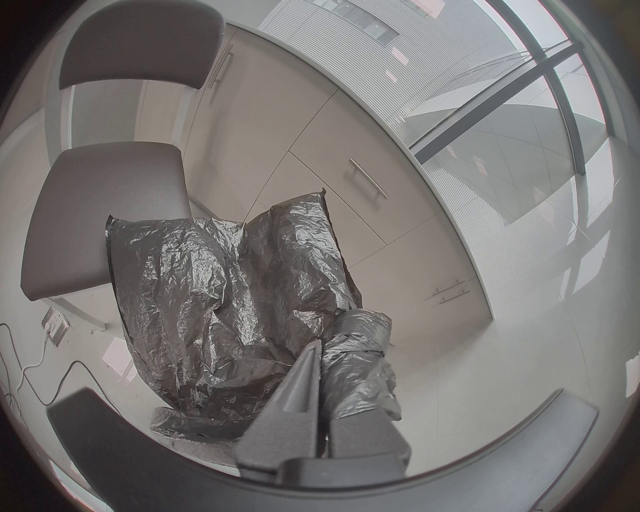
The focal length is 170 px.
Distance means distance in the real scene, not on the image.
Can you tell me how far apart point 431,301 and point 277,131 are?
903 millimetres

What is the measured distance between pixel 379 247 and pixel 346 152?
33.8cm

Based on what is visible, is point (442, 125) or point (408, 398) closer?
point (442, 125)

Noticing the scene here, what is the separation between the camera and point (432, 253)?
21.54 inches

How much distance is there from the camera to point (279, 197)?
0.57 m

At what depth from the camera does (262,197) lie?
0.58 meters

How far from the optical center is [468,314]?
0.69 meters

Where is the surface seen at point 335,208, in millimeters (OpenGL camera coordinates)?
(50, 156, -544)

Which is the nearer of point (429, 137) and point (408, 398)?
point (429, 137)

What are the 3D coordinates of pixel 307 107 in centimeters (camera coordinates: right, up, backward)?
(-3.3, 39.1, -36.2)

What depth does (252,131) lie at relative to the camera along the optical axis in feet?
1.41

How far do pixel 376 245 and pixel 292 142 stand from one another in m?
0.43

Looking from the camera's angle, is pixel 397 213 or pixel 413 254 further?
pixel 413 254

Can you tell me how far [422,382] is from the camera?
0.76 m

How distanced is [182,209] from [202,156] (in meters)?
0.40

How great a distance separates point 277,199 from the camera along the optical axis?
22.58 inches

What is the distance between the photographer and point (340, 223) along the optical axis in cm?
57.5

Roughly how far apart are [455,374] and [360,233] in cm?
91.0

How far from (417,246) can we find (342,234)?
0.883 feet

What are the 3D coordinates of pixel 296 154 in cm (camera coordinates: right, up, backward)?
(-6.8, 29.9, -45.6)

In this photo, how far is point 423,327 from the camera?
852 mm

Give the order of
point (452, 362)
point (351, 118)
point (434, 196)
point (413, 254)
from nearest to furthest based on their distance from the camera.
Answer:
point (351, 118)
point (434, 196)
point (413, 254)
point (452, 362)

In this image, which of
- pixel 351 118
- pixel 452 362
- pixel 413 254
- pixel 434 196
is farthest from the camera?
pixel 452 362
